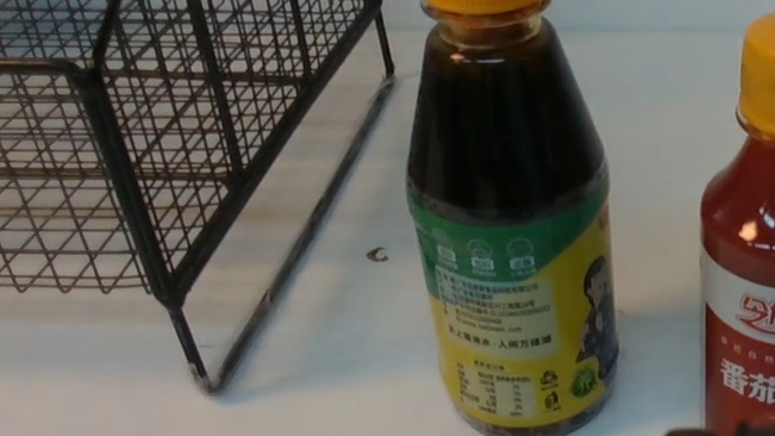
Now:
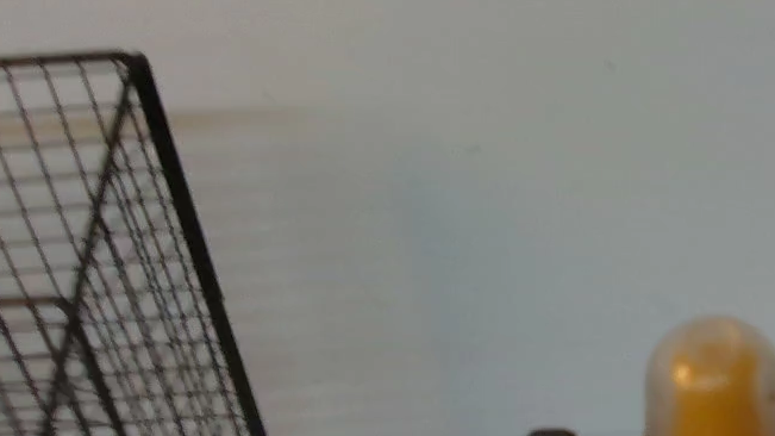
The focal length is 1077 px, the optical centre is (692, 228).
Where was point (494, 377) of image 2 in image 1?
out of view
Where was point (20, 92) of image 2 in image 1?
out of view
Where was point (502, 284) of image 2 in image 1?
out of view
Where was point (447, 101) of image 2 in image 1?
out of view
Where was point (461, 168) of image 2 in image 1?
out of view
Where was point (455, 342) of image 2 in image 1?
out of view
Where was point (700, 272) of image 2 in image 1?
out of view
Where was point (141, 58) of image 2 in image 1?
out of view
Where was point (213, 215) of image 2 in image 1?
out of view
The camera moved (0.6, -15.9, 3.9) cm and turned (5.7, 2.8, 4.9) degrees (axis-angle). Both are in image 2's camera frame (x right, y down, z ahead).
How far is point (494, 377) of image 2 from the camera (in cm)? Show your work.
Same point in image 1: out of view, so can't triangulate
Depth by eye ≈ 54.8 cm
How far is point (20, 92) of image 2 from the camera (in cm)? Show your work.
Same point in image 1: out of view, so can't triangulate
Depth by eye ≈ 44.2 cm
